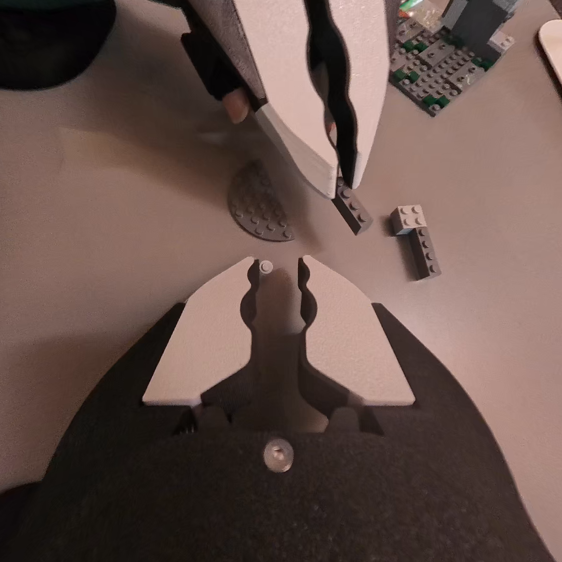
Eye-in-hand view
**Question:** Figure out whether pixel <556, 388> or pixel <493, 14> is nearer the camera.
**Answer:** Pixel <556, 388>.

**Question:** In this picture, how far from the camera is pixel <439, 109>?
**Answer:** 20.0 centimetres.

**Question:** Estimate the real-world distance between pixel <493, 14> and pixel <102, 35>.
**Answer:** 30.3 centimetres.

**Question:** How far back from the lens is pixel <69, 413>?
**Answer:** 13.0 centimetres.

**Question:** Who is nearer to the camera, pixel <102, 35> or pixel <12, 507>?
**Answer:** Pixel <12, 507>.

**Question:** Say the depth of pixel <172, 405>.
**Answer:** 6.2 centimetres.

